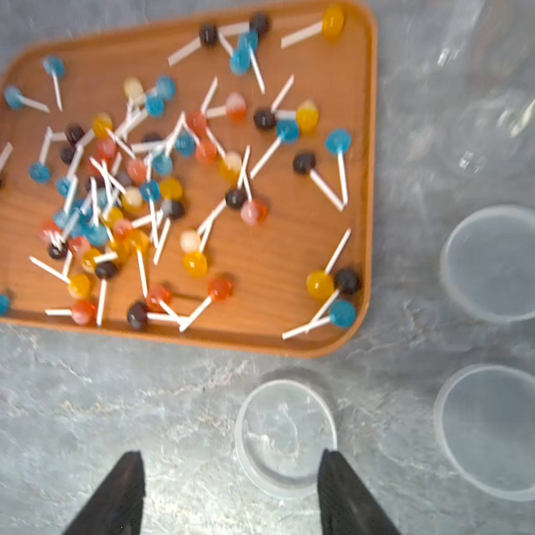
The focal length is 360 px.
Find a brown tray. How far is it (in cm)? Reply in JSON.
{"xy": [266, 256], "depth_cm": 22.8}
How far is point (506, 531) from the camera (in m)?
0.17
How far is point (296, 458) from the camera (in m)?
0.20
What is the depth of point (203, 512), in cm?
21.1
